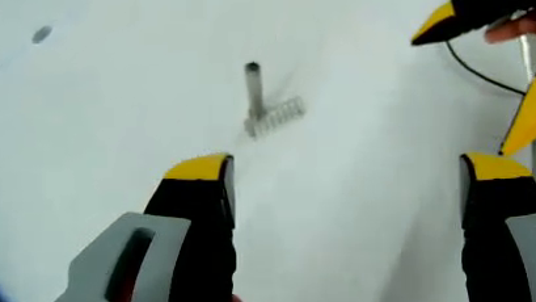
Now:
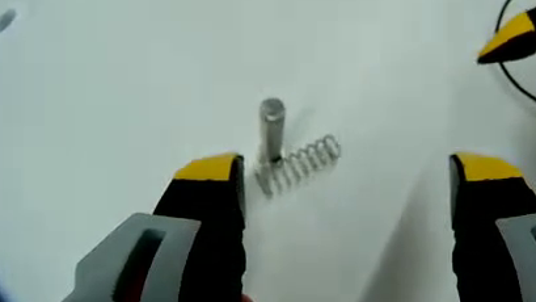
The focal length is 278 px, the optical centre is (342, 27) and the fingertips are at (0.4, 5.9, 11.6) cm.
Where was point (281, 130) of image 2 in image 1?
[260, 83]
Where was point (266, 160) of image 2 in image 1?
[253, 115]
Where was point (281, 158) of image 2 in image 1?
[264, 111]
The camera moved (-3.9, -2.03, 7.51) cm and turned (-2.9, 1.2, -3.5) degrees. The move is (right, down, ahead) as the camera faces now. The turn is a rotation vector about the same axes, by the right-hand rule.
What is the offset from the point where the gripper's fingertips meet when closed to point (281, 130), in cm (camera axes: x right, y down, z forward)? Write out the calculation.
Same point in image 1: (260, 83)
Lens distortion: small
Without the rotation = (260, 83) rotated by (2.9, -1.2, 3.5) degrees = (252, 64)
Disparity in y = 64 - 130 = -66 px
Pixels from centre = 64 - 27 = 37 px
Depth = (focal length × move down - pixels from centre × move ahead) / disparity = (278 × (-2.03) - 37 × 7.51) / (-66) = (-564.34 - 277.87) / (-66) = -842.21 / (-66) = 12.8 cm
Right of the camera ≈ -3.0 cm
Down from the camera ≈ 5.1 cm
From the fingertips = (right, down, depth) - fingertips = (-3.0, 5.1, 12.8) - (0.4, 5.9, 11.6) = (-3.4, -0.8, 1.2) cm
Would closing now pinch that exact spot? maybe
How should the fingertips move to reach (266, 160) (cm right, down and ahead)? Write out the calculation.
Same point in image 1: (253, 115)
Lens distortion: too large to triangulate
Estimated depth ≈ 14.3 cm
Right of the camera ≈ -4.4 cm
Down from the camera ≈ 7.7 cm
From the fingertips = (right, down, depth) - fingertips = (-4.4, 7.7, 14.3) - (0.4, 5.9, 11.6) = (-4.8, 1.8, 2.7) cm
Would closing now pinch that exact spot? no
